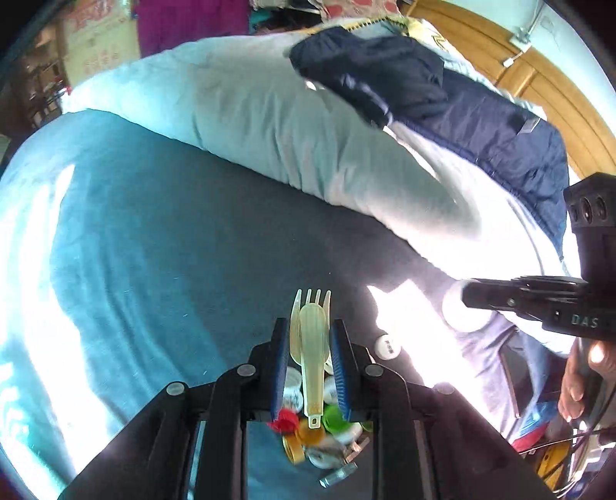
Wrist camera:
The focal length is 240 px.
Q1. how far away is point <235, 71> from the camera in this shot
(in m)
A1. 0.308

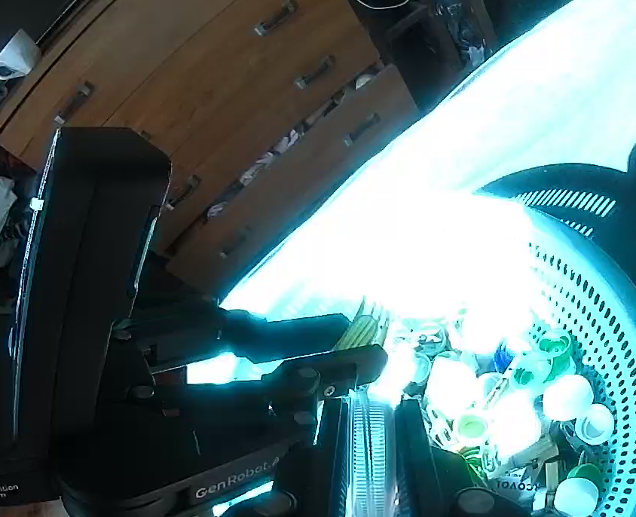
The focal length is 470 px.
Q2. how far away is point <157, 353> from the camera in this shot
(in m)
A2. 0.176

